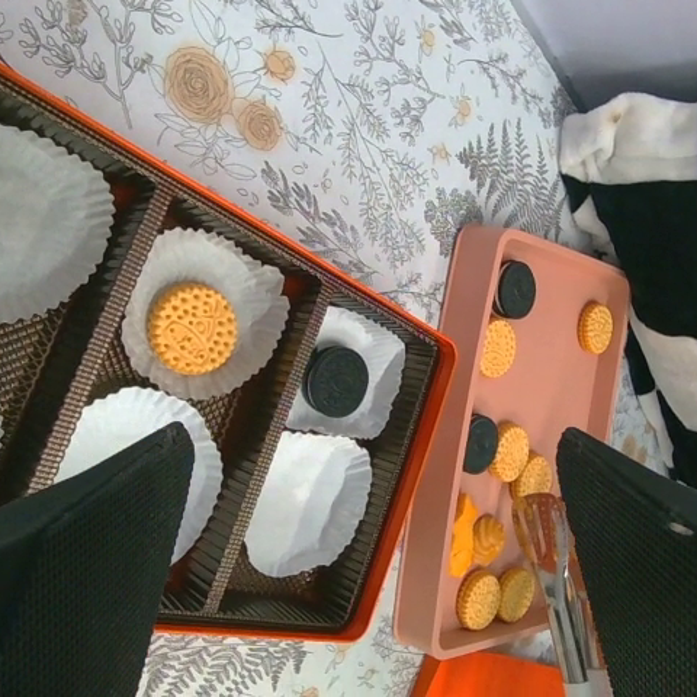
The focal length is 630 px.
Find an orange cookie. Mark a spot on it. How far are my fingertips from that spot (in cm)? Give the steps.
Where the fingertips would meet: pixel (376, 434), depth ≈ 14.9 cm
Orange cookie: pixel (190, 323), depth ≈ 32.6 cm
Ahead = object depth − fingertip depth = 32.6 − 14.9 = 17.7 cm
Right of the fingertips ≈ -9.9 cm
Down from the fingertips ≈ -3.6 cm
Distance = √(ahead² + right² + down²) = √(17.7² + (-9.9)² + (-3.6)²) = 20.6 cm
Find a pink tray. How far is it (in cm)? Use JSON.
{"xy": [555, 392], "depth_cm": 57.5}
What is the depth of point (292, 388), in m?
0.344
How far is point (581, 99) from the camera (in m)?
0.593
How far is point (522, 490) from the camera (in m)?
0.537
